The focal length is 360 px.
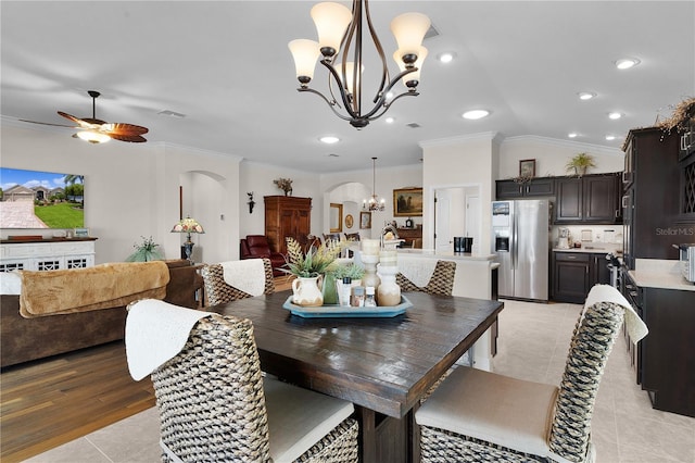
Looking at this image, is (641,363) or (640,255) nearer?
(641,363)

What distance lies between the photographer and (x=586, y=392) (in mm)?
1170

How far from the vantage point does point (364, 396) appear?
1.11 meters

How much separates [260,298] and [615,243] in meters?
6.19

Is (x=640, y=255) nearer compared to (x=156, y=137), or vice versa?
(x=640, y=255)

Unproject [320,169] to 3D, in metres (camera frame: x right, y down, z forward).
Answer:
(-0.70, -1.64, 9.44)

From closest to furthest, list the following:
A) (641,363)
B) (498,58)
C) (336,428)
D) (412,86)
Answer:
(336,428) < (412,86) < (641,363) < (498,58)

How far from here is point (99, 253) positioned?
5934 mm

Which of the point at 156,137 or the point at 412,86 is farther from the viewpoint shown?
the point at 156,137

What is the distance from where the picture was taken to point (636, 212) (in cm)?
319

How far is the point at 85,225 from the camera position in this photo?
5746mm

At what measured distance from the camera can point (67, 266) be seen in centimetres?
527

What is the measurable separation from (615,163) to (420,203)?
3.90 metres

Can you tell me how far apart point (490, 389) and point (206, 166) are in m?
6.86

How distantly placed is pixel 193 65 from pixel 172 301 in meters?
2.45

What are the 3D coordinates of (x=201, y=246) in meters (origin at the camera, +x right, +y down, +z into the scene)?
(-3.40, 0.34, 8.35)

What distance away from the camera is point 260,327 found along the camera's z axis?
1.62 meters

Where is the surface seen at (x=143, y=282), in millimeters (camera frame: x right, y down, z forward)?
(-2017, 500, 3551)

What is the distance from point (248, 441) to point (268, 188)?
26.7 feet

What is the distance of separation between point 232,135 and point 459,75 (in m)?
3.82

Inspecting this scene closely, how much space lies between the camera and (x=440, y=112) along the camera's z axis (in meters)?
4.70

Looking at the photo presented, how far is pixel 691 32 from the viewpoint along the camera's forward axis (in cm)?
245

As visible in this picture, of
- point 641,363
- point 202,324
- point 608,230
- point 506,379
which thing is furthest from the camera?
point 608,230
